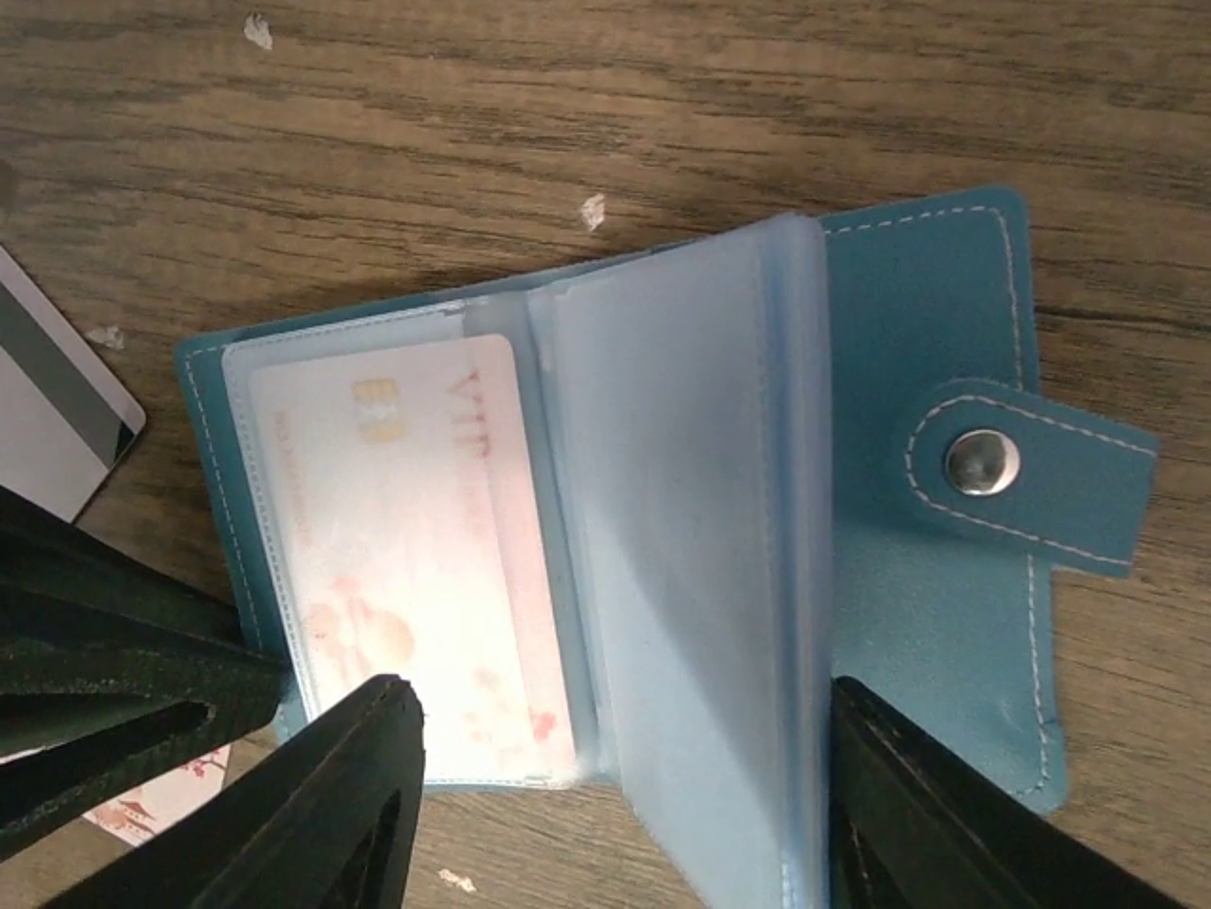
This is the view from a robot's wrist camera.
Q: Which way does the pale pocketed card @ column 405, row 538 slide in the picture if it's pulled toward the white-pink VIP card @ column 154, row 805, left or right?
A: left
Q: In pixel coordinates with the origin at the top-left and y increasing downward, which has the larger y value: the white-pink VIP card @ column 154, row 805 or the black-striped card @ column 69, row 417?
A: the white-pink VIP card
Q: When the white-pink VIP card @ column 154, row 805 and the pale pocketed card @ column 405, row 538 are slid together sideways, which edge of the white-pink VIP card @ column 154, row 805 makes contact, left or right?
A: right
